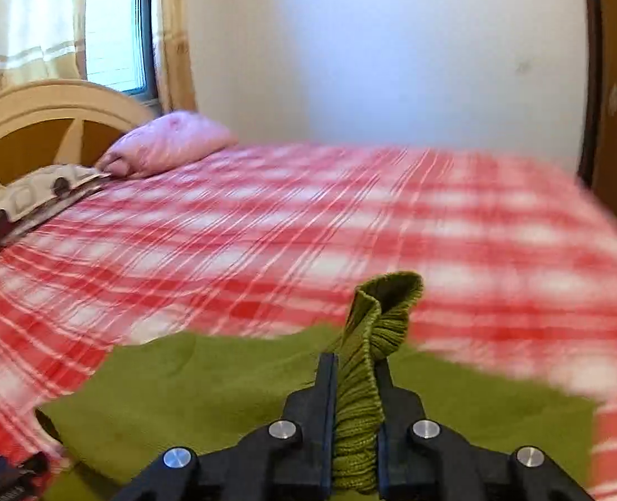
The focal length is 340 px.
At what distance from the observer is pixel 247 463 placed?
64 millimetres

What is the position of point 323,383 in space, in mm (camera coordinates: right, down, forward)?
(4, 40, 98)

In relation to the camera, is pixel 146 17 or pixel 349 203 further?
pixel 146 17

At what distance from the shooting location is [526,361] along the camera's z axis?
25.4 centimetres

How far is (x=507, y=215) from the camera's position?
1.793 feet

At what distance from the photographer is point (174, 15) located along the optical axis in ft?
4.773

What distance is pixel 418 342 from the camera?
0.986 ft

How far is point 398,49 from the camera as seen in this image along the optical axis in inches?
65.89

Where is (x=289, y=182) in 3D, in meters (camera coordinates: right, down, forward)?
(-0.046, -0.162, 0.811)

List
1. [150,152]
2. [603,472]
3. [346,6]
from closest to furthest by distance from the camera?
[603,472], [150,152], [346,6]

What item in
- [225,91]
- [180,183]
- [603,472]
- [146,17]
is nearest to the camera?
[603,472]

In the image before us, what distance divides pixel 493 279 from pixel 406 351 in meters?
0.185

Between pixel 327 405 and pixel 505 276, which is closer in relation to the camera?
pixel 327 405

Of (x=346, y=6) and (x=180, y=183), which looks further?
(x=346, y=6)

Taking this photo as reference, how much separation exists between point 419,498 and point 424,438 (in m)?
0.015

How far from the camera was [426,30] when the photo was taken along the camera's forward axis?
156.5 centimetres

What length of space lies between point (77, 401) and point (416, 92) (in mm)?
2012

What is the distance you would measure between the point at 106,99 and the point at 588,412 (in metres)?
1.797

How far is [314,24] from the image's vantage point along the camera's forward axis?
1740 mm

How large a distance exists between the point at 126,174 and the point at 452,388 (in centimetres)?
125.6

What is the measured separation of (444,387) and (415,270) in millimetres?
199

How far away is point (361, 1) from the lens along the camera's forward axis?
1600mm

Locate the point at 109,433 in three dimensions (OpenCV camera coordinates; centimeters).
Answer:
(-16.2, 13.8, 20.7)
